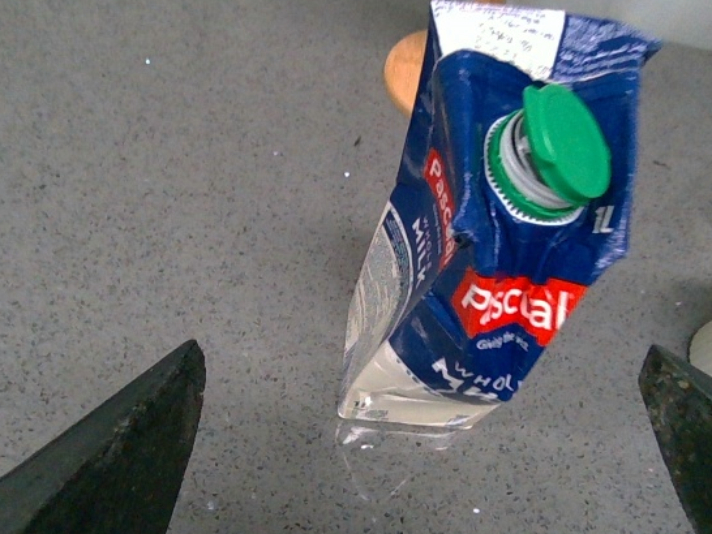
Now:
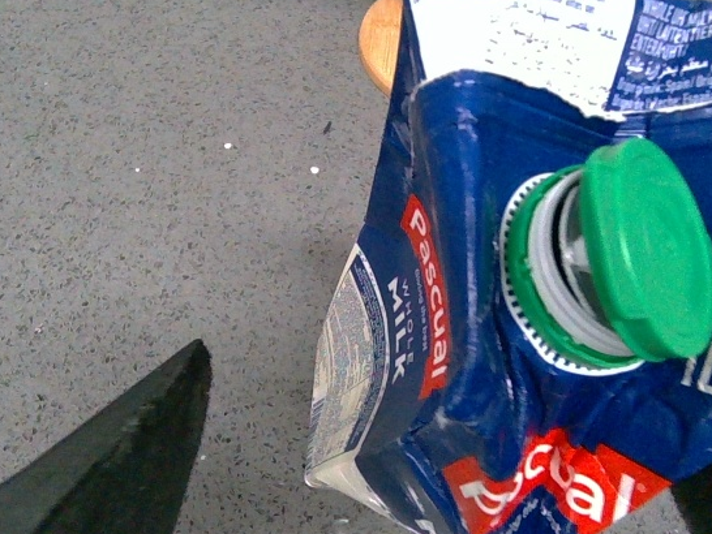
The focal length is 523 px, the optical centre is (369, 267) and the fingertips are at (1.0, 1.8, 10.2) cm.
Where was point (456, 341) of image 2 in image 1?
[457, 199]
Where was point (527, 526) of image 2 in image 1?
[507, 352]
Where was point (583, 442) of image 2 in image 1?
[538, 280]
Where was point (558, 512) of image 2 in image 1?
[526, 334]
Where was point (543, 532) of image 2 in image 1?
[517, 356]
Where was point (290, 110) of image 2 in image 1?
[326, 126]
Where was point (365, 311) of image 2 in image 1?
[394, 254]
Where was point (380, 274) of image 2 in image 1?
[406, 219]
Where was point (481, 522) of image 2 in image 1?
[474, 320]
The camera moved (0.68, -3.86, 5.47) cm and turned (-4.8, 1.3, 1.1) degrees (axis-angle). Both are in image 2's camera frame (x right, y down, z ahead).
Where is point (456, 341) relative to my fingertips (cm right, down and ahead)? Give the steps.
Same point in image 1: (457, 199)
Lens distortion: small
Without the rotation = (457, 199) rotated by (4.8, -1.3, -1.1) degrees = (444, 153)
Disparity in y = 153 − 341 = -188 px
Pixels from centre = 153 − 267 = -114 px
Depth = (focal length × move down − pixels from centre × move ahead) / disparity = (523 × (-3.86) − (-114) × 5.47) / (-188) = (-2018.78 − (-623.58)) / (-188) = -1395.2 / (-188) = 7.4 cm
Right of the camera = (x − centre x) × depth / focal length = (456 − 369) × 7.4 / 523 = 1.2 cm
Down from the camera = (y − centre y) × depth / focal length = (341 − 267) × 7.4 / 523 = 1.0 cm
Offset = (right, down, depth) − fingertips = (1.2, 1.0, 7.4) − (1.0, 1.8, 10.2) = (0.2, -0.8, -2.8) cm
Would the fingertips close on that exact spot? no
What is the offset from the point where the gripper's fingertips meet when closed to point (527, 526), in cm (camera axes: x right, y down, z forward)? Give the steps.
Same point in image 1: (507, 352)
Lens distortion: small
Without the rotation = (507, 352) rotated by (4.8, -1.3, -1.1) degrees = (494, 305)
Disparity in y = 305 − 526 = -221 px
Pixels from centre = 305 − 267 = 38 px
Depth = (focal length × move down − pixels from centre × move ahead) / disparity = (523 × (-3.86) − 38 × 5.47) / (-221) = (-2018.78 − 207.86) / (-221) = -2226.64 / (-221) = 10.1 cm
Right of the camera = (x − centre x) × depth / focal length = (527 − 369) × 10.1 / 523 = 3.1 cm
Down from the camera = (y − centre y) × depth / focal length = (526 − 267) × 10.1 / 523 = 5.0 cm
Offset = (right, down, depth) − fingertips = (3.1, 5.0, 10.1) − (1.0, 1.8, 10.2) = (2.1, 3.2, -0.1) cm
Would the fingertips close on that exact spot? no
